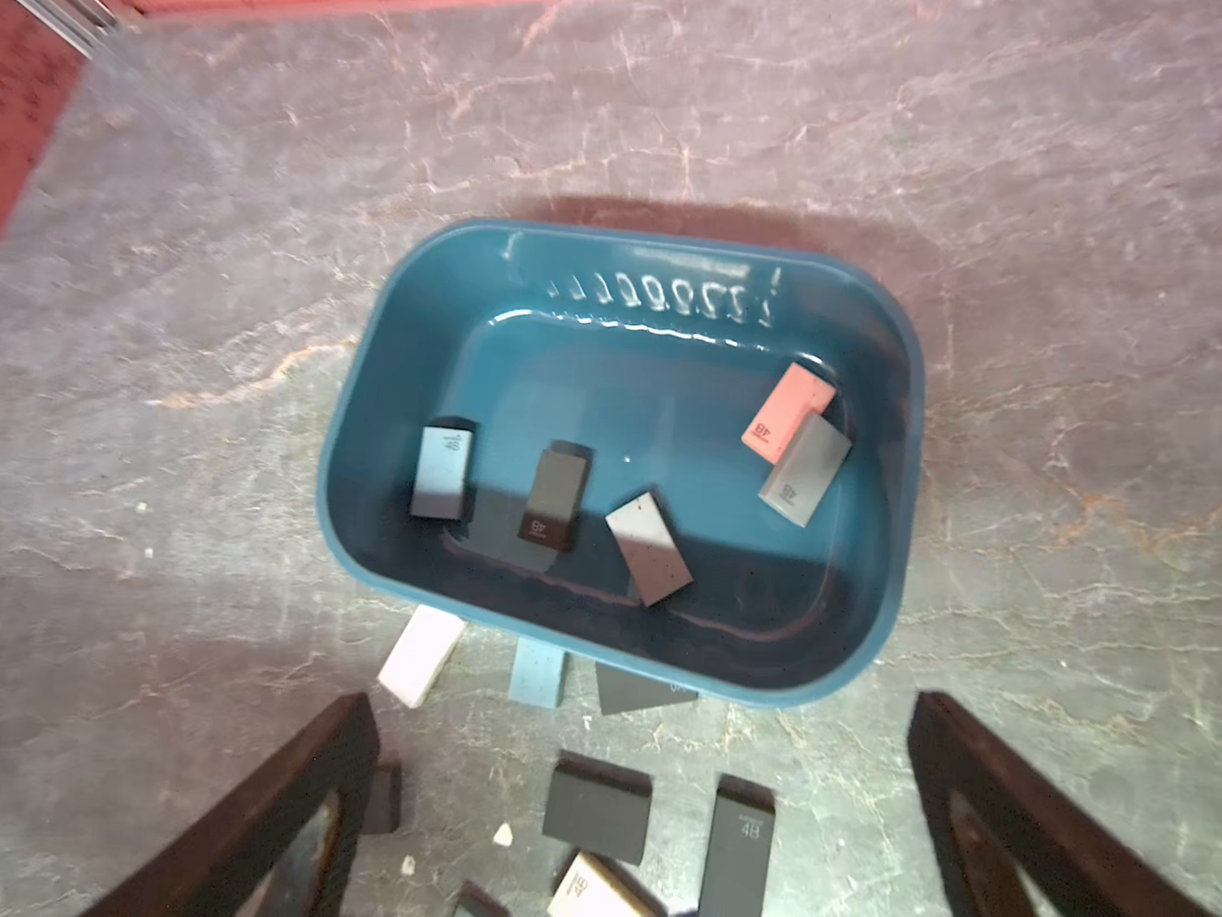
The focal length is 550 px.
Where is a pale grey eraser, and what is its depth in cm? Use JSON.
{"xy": [799, 482], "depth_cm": 24.9}
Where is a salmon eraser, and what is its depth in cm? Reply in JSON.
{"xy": [805, 394], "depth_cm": 26.5}
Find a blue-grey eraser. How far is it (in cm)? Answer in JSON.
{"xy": [447, 444], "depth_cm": 29.2}
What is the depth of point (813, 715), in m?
0.24
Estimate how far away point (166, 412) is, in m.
0.35
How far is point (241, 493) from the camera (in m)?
0.33
